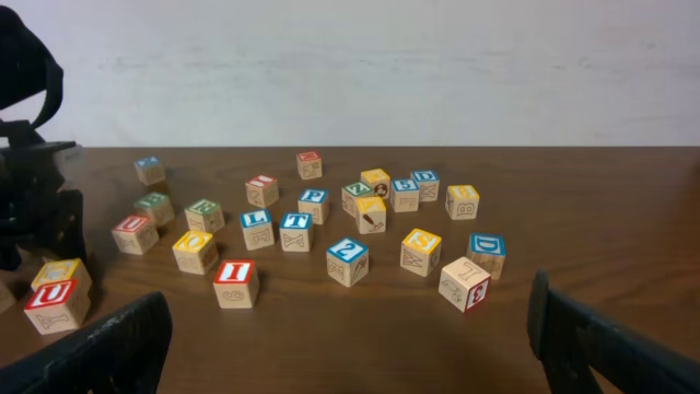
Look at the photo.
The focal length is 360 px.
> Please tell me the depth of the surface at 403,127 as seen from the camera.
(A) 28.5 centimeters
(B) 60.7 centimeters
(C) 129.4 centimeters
B
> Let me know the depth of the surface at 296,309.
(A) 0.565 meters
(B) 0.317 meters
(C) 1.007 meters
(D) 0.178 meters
B
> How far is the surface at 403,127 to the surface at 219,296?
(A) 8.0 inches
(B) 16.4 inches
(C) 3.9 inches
B
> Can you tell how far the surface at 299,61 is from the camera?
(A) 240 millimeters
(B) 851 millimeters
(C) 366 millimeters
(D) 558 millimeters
D
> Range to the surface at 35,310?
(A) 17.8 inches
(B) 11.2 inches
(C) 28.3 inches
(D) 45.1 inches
B
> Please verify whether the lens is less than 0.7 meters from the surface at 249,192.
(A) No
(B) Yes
B
